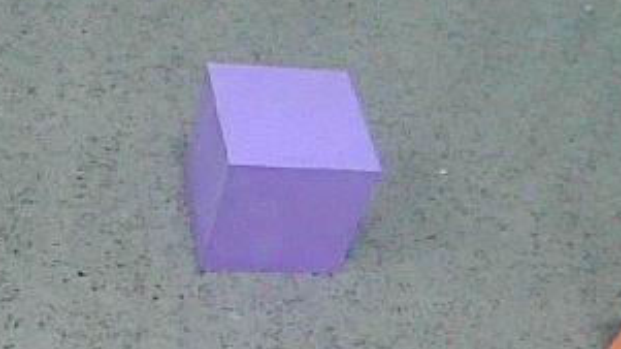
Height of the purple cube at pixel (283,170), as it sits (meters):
0.06
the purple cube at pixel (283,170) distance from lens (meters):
0.38
